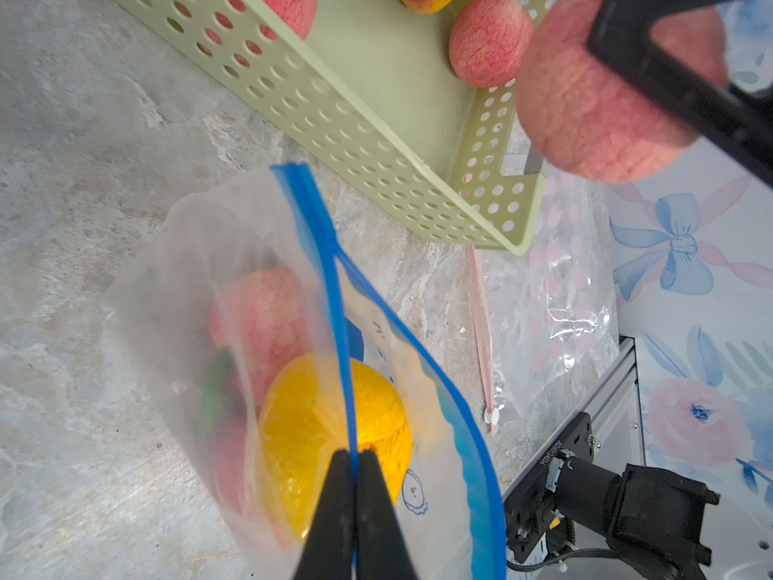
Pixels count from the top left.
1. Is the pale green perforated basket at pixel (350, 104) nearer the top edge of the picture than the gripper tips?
Yes.
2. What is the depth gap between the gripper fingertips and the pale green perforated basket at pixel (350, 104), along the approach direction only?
12.0 centimeters or so.
